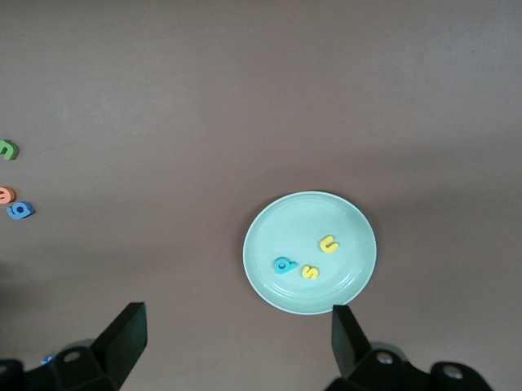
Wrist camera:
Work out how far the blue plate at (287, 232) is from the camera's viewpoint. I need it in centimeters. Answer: 48.1 centimeters
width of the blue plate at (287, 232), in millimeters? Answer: 196 millimeters
